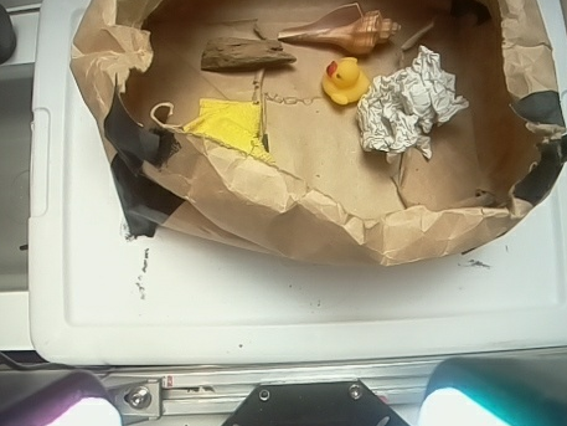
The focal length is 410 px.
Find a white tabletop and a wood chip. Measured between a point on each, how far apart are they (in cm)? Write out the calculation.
White tabletop: at (292, 296), depth ≈ 28.9 cm
Wood chip: at (243, 55), depth ≈ 28.8 cm
Offset in the image plane ≈ 17.5 cm
Depth offset = 28.9 - 28.8 = 0.1 cm
Distance = √(offset in the image plane² + depth offset²) = √(17.5² + 0.1²) = 17.5 cm
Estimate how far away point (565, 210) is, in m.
0.29
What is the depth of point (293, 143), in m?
0.30
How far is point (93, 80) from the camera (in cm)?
19.2
